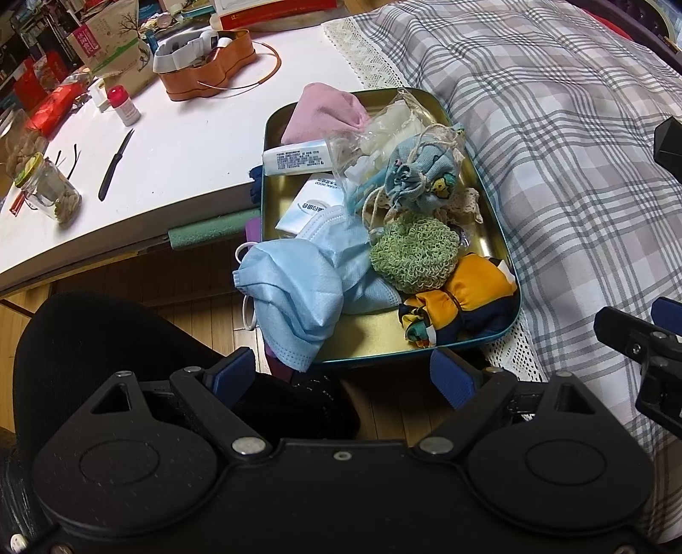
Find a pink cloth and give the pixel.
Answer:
[326,111]

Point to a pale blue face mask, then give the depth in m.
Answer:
(290, 294), 0.186 m

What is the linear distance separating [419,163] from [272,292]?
125 mm

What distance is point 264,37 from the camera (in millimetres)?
501

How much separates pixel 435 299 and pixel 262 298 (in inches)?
4.47

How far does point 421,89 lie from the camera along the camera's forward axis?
1.030ft

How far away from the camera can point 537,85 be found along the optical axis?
24.5cm

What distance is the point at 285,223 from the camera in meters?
0.264

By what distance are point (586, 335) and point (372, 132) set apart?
0.777ft

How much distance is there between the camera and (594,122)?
23.2cm

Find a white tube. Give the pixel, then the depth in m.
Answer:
(294, 160), 0.269 m

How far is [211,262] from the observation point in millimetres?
599

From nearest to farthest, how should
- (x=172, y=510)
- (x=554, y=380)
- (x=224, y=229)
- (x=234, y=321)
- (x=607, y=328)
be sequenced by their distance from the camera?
(x=172, y=510) → (x=554, y=380) → (x=607, y=328) → (x=224, y=229) → (x=234, y=321)

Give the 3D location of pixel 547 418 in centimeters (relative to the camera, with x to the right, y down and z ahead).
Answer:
(5.0, 3.5, 6.1)

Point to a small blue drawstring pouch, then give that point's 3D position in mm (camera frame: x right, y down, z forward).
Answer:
(416, 179), at (45, -62, 191)

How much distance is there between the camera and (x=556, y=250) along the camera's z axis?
20.5 cm

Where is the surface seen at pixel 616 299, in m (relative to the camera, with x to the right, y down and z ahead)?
(0.203, 0.016, 0.172)

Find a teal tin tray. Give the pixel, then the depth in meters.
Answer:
(505, 239), 0.253 meters

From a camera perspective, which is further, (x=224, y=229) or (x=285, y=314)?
(x=224, y=229)

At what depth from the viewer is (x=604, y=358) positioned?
0.164 metres

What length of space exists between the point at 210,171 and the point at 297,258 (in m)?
0.237

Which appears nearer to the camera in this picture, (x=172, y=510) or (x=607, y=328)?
(x=172, y=510)
